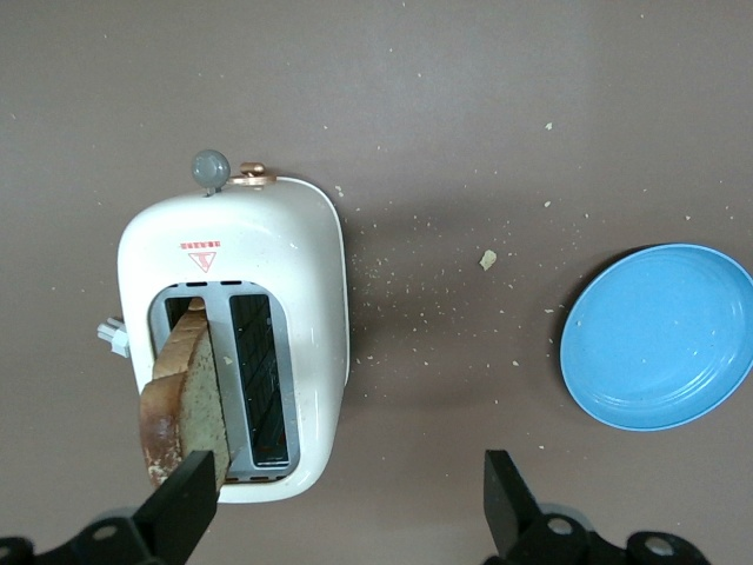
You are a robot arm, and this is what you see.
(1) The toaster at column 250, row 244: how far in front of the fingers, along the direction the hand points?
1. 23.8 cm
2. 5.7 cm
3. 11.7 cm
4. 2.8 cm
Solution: 3
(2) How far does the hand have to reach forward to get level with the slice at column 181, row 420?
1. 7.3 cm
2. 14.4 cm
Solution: 1
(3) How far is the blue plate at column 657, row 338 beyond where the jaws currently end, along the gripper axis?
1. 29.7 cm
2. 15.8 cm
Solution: 1
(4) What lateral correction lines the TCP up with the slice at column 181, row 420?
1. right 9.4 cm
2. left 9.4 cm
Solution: 2
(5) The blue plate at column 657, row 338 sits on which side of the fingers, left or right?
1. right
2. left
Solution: 1
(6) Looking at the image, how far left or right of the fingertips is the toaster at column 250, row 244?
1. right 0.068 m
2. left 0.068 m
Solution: 2
